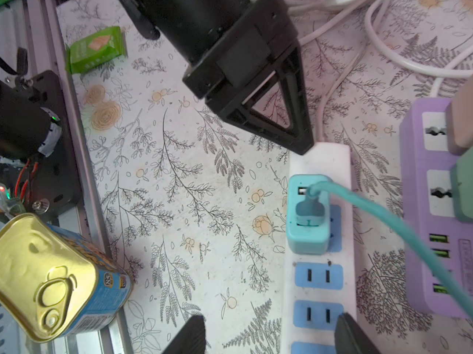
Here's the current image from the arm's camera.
Input: If I widen the canvas only on the side opposite where the purple power strip lies relative to the gripper, do I extend the left or right edge?
Output: left
Input: Counting sideways only, which of the teal USB charger plug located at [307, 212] or the purple power strip sits farther from the right side of the frame?
Output: the teal USB charger plug
